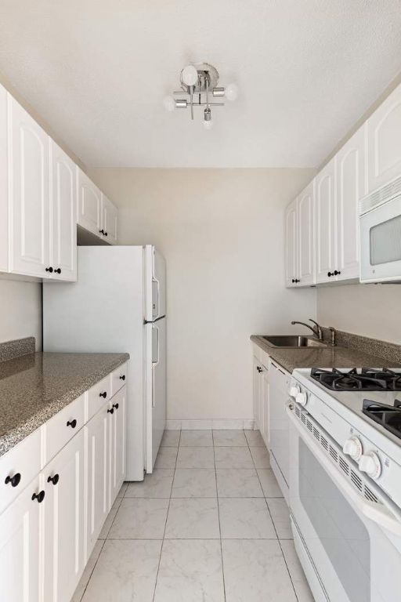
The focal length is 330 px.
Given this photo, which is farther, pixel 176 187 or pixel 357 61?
pixel 176 187

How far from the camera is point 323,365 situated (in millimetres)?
1848

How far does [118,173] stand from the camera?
10.7 ft

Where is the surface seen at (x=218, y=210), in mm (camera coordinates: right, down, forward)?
(184, -902, 3289)

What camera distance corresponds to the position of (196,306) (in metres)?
3.28

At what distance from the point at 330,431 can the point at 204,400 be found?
2206 mm

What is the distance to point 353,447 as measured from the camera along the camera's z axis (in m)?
0.95

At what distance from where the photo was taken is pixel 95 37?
5.41ft

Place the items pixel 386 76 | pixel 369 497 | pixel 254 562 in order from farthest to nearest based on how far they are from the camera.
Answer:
1. pixel 386 76
2. pixel 254 562
3. pixel 369 497

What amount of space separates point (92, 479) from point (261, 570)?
3.01 ft

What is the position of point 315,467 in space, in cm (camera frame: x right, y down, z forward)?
(46, 67, 133)

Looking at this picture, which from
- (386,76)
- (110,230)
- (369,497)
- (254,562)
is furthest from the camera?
(110,230)

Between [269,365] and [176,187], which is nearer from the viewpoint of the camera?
[269,365]

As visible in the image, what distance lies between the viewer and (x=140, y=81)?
1.98 meters

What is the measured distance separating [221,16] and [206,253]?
195 centimetres

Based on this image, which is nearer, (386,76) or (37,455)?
(37,455)

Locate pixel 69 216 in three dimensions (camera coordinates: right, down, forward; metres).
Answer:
(-0.82, -0.52, 2.05)

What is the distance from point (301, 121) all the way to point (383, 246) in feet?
5.06

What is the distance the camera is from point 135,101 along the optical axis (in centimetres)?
217

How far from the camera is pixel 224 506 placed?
81.2 inches

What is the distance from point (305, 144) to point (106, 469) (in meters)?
2.83

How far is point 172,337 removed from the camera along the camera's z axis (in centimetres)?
327

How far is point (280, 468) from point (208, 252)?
6.57 ft
